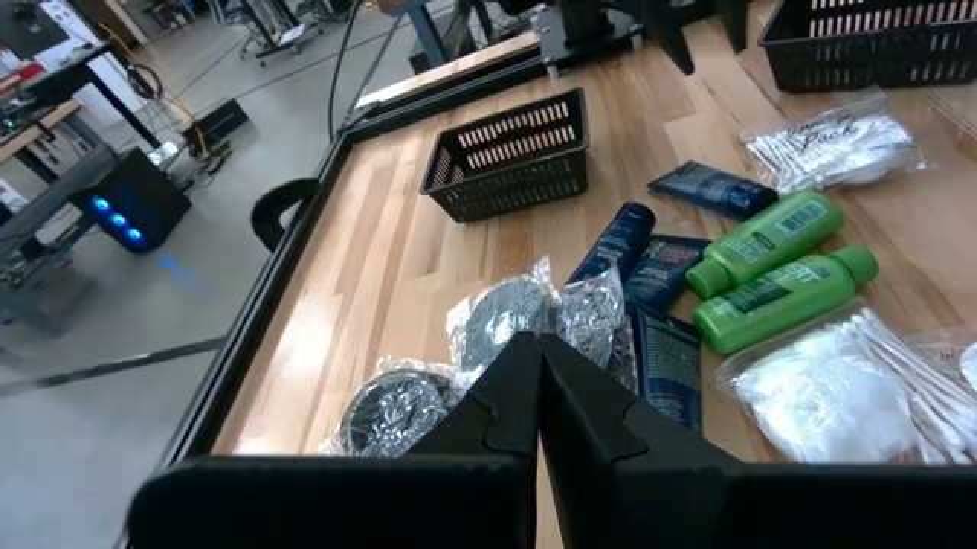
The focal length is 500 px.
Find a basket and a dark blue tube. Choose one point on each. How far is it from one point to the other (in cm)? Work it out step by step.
Basket: at (493, 183), depth ≈ 43.3 cm
Dark blue tube: at (704, 185), depth ≈ 36.7 cm
Offset in the image plane ≈ 15.7 cm
Depth offset = 43.3 - 36.7 = 6.6 cm
Distance = √(offset in the image plane² + depth offset²) = √(15.7² + 6.6²) = 17.0 cm
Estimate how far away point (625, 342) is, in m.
0.28
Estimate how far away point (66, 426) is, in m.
2.13
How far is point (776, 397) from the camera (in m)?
0.24
